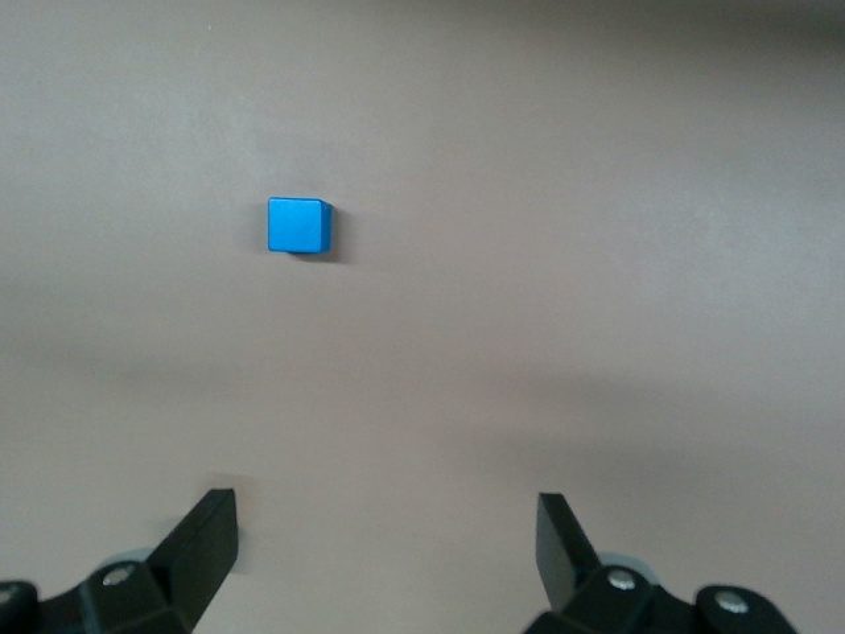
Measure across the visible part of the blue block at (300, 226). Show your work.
Actual size ≈ 5.1 cm
Opposite edges: (300, 198), (300, 254)
Apparent size = 254 - 198 = 56 px
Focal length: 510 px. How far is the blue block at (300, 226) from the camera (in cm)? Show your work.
Distance = focal length × actual size / apparent size = 510 × 5.1 / 56 = 46.4 cm
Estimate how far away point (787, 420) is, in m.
0.546
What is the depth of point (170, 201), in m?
0.515
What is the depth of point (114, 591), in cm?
9.9
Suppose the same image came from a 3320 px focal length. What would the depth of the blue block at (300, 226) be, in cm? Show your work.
Distance = focal length × actual size / apparent size = 3320 × 5.1 / 56 = 302.4 cm
